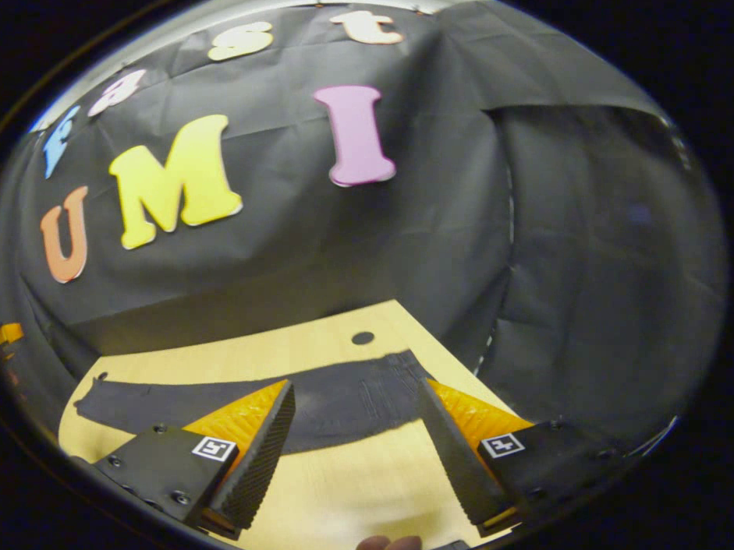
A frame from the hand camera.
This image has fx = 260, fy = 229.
What's the camera depth reading for point (508, 435)? Tell me briefly.
Answer: The z-distance from the camera to point (508, 435) is 6.4 centimeters.
Which of point (375, 397) and point (351, 112) is at the greater distance from the camera? Use a full sentence.
Answer: Of point (375, 397) and point (351, 112), the one farther from the camera is point (351, 112).
Hey, which is nearer the camera, point (497, 259) or point (200, 229)? Use a full sentence.
Answer: Between point (200, 229) and point (497, 259), the nearer to the camera turns out to be point (200, 229).
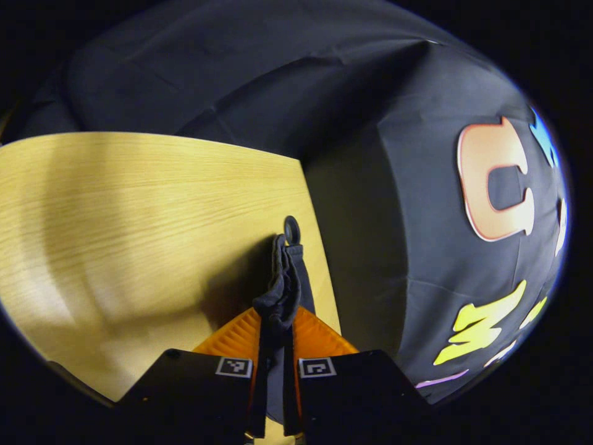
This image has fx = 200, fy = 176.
What's the camera depth reading for point (345, 102)? Tell me briefly.
Answer: The z-distance from the camera to point (345, 102) is 32.8 centimeters.
Which of point (395, 238) and point (169, 245) is at the greater distance from the camera? Use a full sentence.
Answer: Of point (395, 238) and point (169, 245), the one farther from the camera is point (395, 238).
Hey, which is nearer the camera, point (231, 214) or point (444, 240)? Use a full sentence.
Answer: Between point (444, 240) and point (231, 214), the nearer to the camera turns out to be point (231, 214).
